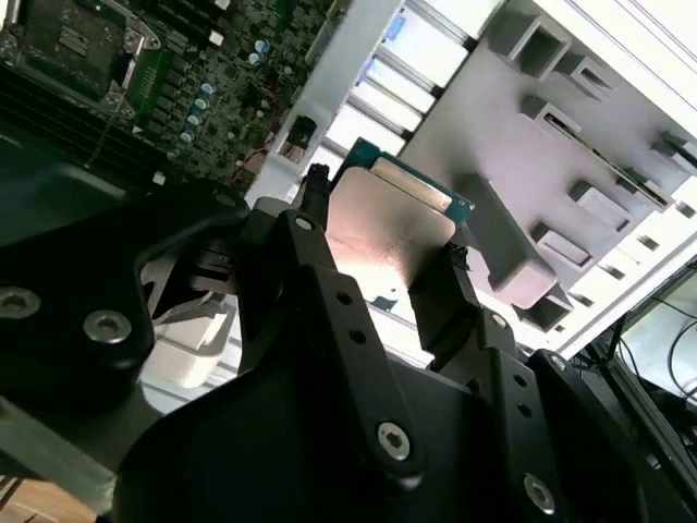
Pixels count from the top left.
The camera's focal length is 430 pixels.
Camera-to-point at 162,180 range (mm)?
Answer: 331 millimetres.
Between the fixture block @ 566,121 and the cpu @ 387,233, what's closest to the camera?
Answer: The cpu.
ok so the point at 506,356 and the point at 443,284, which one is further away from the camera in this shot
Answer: The point at 443,284.
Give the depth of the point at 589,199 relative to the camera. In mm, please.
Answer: 357 millimetres.
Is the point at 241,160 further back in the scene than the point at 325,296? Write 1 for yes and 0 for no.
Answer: 1
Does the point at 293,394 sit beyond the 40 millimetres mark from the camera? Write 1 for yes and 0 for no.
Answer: 1
